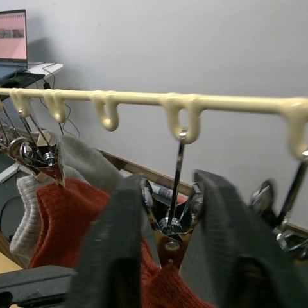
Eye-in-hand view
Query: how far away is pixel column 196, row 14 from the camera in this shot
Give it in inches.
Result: 29.6 inches
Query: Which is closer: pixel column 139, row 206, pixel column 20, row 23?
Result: pixel column 139, row 206
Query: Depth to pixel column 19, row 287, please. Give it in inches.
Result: 4.3 inches
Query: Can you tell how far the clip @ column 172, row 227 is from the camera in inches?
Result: 3.8 inches
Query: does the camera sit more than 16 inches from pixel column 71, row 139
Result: no
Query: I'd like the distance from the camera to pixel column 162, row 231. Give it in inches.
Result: 3.8 inches
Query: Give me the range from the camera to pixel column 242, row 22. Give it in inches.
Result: 27.8 inches
